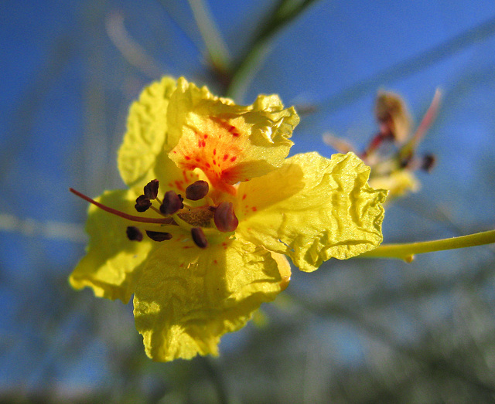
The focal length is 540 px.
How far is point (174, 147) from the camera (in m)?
0.04
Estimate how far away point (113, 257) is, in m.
0.05
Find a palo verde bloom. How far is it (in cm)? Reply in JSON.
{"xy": [216, 216], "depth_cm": 4.0}
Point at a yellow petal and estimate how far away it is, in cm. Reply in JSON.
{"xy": [202, 295], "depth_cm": 3.9}
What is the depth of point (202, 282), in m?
0.04
